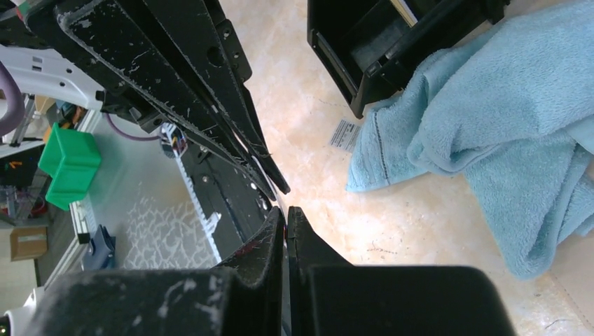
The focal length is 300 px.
**Estimate the true distance between the surface at [34, 251] and the surface at [462, 120]. Use cm.**
454.3 cm

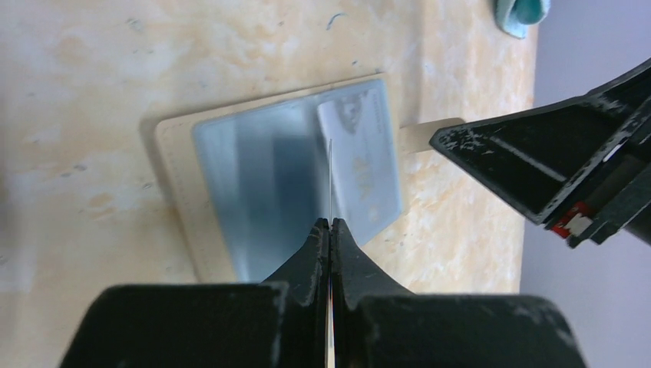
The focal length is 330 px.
**Estimate the true distance between the surface at [523, 16] and the surface at [50, 303]. Use cm.**
45.7 cm

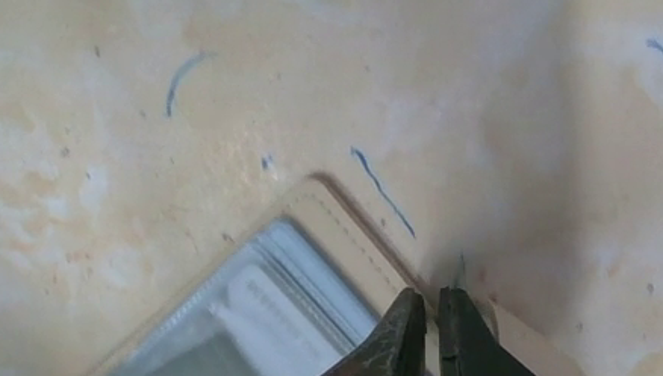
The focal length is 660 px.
**Estimate the true distance between the surface at [362, 153] and the surface at [463, 108]. Use cm.**
2.6 cm

